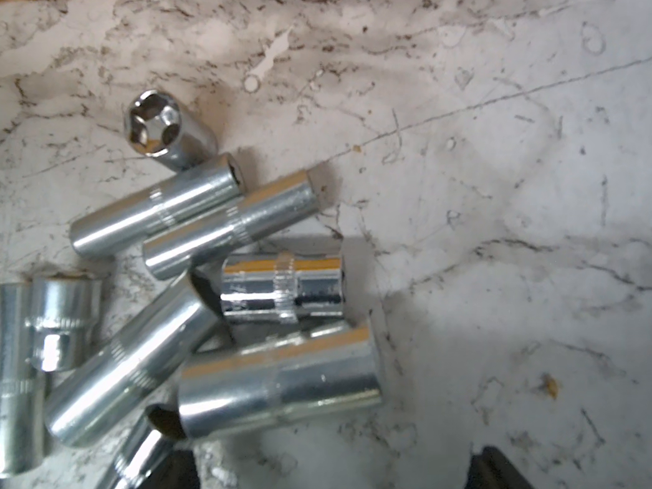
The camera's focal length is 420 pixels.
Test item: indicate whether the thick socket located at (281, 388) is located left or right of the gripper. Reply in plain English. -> Left for the thick socket located at (281, 388).
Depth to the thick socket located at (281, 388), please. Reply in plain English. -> Approximately 96 millimeters.
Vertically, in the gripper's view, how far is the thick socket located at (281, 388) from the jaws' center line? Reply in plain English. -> Just 17 millimeters up.
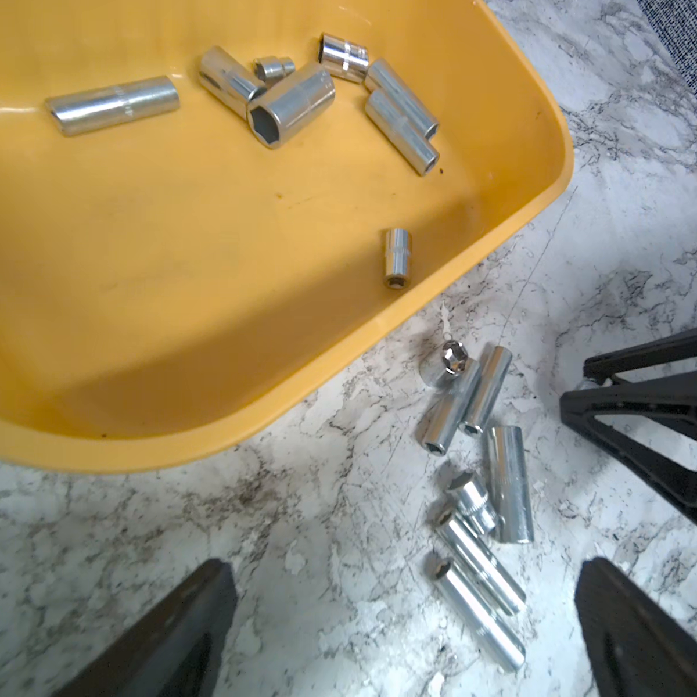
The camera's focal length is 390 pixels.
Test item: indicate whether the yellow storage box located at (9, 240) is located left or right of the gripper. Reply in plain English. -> Left for the yellow storage box located at (9, 240).
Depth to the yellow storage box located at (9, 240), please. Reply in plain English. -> Approximately 126 millimeters.
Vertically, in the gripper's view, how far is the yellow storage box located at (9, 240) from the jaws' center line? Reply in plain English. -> Just 62 millimeters up.
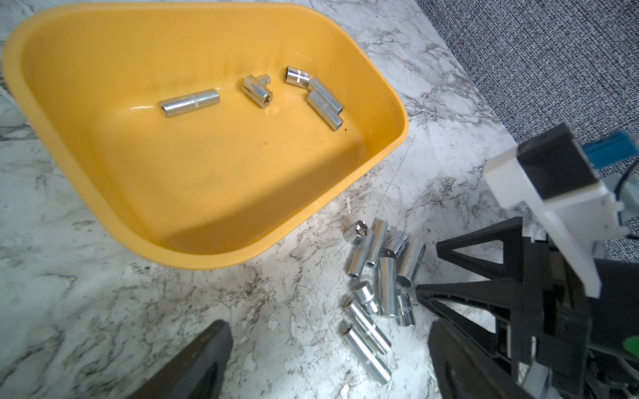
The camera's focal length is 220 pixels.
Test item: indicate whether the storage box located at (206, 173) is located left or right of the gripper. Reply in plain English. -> Left for the storage box located at (206, 173).
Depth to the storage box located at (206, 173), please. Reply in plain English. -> Approximately 172 millimeters.
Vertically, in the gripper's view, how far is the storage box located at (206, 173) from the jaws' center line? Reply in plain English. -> Just 29 millimeters up.
